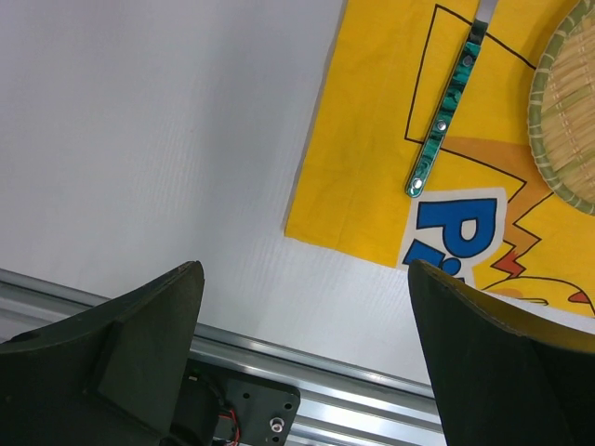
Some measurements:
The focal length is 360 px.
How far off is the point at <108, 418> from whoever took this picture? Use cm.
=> About 8.0cm
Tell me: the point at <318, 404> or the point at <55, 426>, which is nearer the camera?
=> The point at <55, 426>
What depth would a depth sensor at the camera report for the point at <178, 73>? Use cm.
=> About 26.6cm
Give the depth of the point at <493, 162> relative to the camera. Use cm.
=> About 28.3cm
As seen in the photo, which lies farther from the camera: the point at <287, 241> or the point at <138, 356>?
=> The point at <287, 241>
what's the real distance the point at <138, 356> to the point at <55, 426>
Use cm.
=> About 2.8cm
